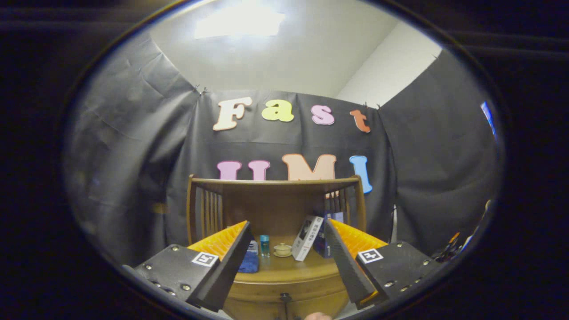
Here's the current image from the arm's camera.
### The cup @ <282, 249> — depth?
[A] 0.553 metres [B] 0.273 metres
A

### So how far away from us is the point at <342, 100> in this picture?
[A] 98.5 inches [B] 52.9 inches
B

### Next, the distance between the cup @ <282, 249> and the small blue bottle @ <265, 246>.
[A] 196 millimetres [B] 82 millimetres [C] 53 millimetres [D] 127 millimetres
B

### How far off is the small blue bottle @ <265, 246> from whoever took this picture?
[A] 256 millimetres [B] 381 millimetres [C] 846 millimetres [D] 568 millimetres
D

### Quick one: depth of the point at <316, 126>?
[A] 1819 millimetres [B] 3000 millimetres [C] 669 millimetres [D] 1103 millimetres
D

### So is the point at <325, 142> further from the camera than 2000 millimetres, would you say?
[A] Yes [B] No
B

